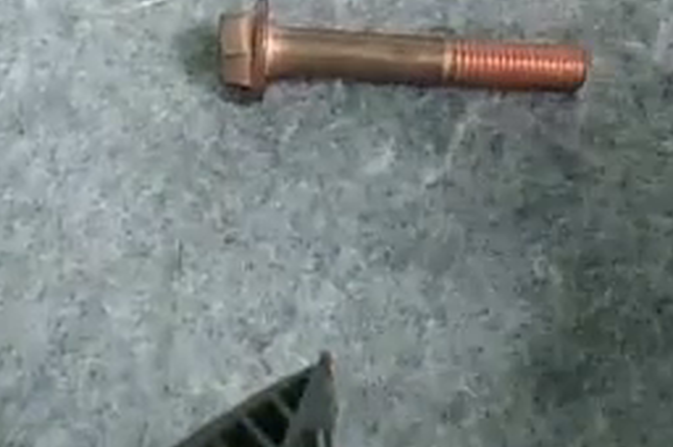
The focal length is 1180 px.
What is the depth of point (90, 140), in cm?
23.9
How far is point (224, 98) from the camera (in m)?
0.244
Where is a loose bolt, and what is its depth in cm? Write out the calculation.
Location: (403, 59)
Endpoints: (219, 46), (558, 43)
Apparent size = √((558 - 219)² + (46 - 43)²) = 339 px
Physical size ≈ 6.9 cm
Depth = focal length × physical size / apparent size = 1180 × 6.9 / 339 = 24.0 cm
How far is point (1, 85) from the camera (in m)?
0.244
